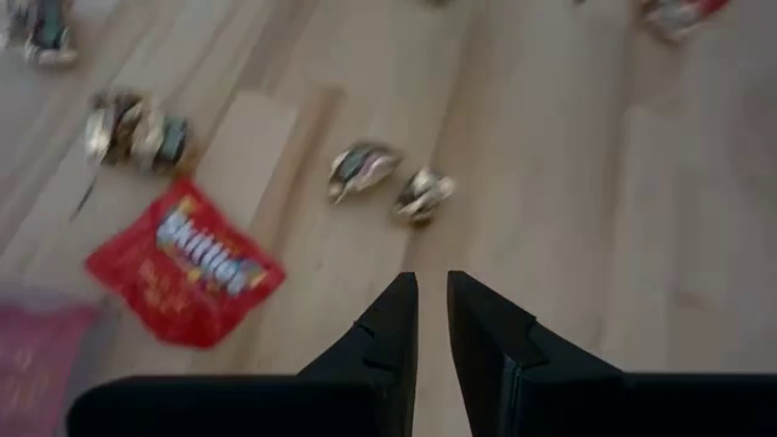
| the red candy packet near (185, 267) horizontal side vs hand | left |
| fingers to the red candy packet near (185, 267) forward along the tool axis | 0.091 meters |
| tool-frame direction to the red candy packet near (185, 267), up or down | down |
